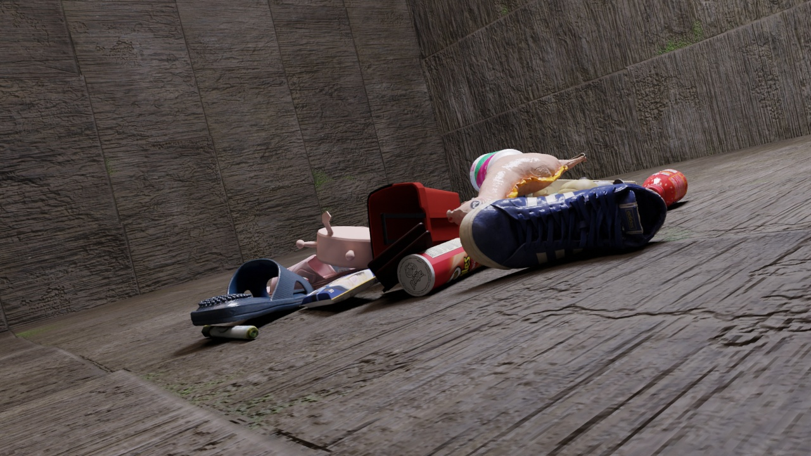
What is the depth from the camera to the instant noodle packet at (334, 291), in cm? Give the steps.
Edges: (303, 306), (373, 273)
True size across the line of sight ~ 10.7 cm
Apparent size = sqrt((373 - 303)**2 + (306 - 273)**2) = 77 px
Focal length ~ 580 px
Distance from the camera = focal length * true size / apparent size = 580 * 10.7 / 77 = 80.6 cm
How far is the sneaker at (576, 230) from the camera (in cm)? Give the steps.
Edges: (461, 241), (667, 211)
True size across the line of sight ~ 24.3 cm
Apparent size = sqrt((667 - 461)**2 + (241 - 211)**2) = 208 px
Distance from the camera = focal length * true size / apparent size = 580 * 24.3 / 208 = 67.8 cm
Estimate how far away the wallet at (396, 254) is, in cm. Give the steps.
Edges: (376, 278), (430, 233)
True size across the line of sight ~ 9.1 cm
Apparent size = sqrt((430 - 376)**2 + (278 - 233)**2) = 70 px
Distance from the camera = focal length * true size / apparent size = 580 * 9.1 / 70 = 75.4 cm
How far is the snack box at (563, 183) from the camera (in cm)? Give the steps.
Edges: (525, 195), (636, 181)
True size across the line of sight ~ 22.3 cm
Apparent size = sqrt((636 - 525)**2 + (195 - 181)**2) = 112 px
Distance from the camera = focal length * true size / apparent size = 580 * 22.3 / 112 = 115.5 cm
